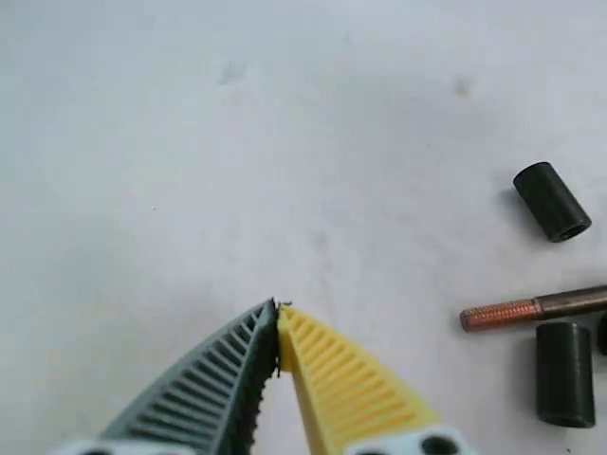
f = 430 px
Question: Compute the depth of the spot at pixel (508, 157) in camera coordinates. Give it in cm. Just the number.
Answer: 22.1

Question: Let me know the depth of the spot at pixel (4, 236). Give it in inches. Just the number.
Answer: 8.9

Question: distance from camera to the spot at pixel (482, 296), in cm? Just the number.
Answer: 18.3

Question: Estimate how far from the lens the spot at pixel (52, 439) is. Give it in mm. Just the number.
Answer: 170

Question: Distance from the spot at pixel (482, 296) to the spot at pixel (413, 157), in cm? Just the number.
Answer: 8.2

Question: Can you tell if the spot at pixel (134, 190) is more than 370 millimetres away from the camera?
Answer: no

